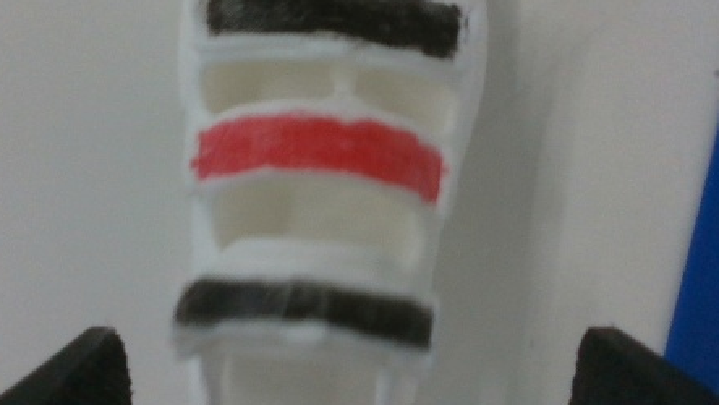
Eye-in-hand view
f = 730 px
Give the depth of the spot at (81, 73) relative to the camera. 143 millimetres.
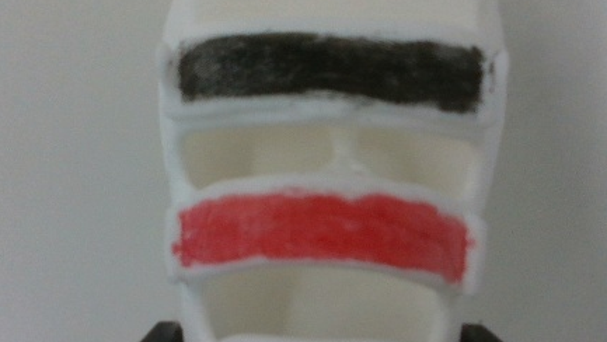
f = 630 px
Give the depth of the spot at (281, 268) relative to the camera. 77 millimetres.
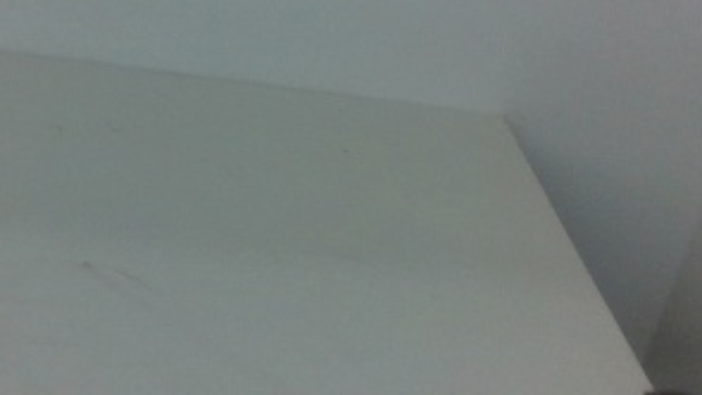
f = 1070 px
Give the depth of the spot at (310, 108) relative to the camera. 664 millimetres.
